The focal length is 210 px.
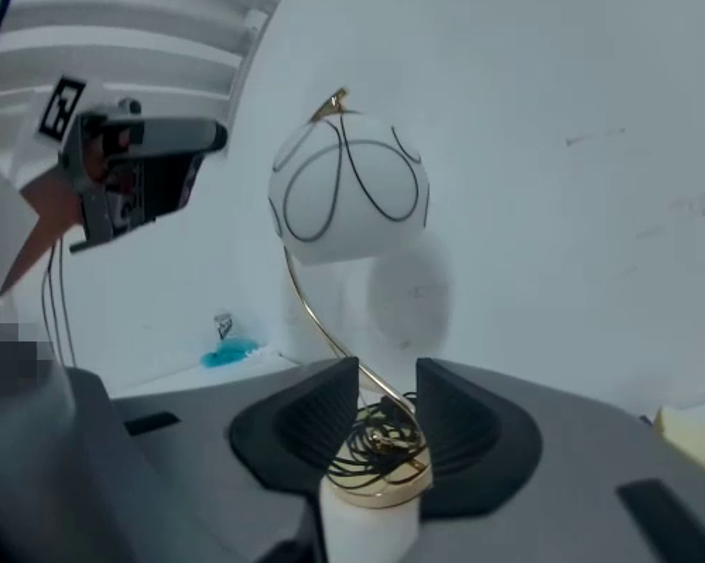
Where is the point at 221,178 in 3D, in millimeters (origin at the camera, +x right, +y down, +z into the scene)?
(-572, -421, 791)

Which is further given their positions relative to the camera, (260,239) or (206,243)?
(206,243)

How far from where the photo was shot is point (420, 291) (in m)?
0.280

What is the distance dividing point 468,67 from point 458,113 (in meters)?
0.065

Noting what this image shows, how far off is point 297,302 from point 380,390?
0.272m

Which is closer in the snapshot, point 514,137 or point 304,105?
point 514,137

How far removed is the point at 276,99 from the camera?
1.430 feet

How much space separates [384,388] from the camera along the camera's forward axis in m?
0.357

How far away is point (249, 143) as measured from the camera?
0.565 metres

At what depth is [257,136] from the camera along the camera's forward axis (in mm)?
523

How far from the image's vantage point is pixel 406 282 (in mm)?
292

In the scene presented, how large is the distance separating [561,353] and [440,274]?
0.567 feet

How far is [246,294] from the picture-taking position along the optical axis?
73.9 cm

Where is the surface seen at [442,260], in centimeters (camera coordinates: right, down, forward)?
(11.1, -2.5, 24.7)

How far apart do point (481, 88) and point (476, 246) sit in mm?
188

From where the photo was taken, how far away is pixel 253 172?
1.846ft

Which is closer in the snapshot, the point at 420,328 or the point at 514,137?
the point at 514,137

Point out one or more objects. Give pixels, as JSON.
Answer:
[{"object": "shade", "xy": [348, 201]}]
